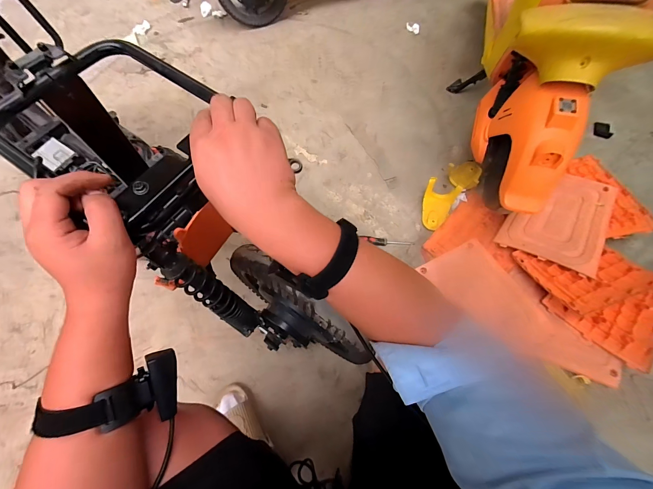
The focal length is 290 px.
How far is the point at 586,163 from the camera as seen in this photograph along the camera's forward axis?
1235mm

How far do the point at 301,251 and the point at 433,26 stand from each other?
1903 millimetres

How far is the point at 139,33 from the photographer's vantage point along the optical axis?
5.297ft

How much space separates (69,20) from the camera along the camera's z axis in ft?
5.65

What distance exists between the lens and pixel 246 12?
1565 mm

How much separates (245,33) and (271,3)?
20.9 cm

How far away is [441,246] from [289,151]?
0.71 m

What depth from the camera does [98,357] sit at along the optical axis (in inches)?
10.82

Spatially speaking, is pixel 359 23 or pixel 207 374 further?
pixel 359 23

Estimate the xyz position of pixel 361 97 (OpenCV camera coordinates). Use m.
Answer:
(0.167, -0.695, 1.366)

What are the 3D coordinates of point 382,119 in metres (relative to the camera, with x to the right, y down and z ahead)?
(0.256, -0.568, 1.312)

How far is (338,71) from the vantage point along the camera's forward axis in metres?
1.45

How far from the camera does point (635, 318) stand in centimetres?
102.4

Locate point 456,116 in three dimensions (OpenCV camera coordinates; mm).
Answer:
(586, -575, 1298)

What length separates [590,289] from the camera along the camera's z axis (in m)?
0.94

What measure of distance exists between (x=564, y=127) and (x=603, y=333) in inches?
28.40

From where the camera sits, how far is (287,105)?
1.31m

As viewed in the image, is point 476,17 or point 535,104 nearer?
point 535,104

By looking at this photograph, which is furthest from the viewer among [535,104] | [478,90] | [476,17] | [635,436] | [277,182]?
[476,17]

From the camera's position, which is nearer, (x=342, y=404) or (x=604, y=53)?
(x=604, y=53)

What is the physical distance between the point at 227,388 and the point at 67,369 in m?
0.61

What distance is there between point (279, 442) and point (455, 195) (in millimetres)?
990

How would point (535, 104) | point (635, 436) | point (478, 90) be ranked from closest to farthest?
point (535, 104), point (635, 436), point (478, 90)
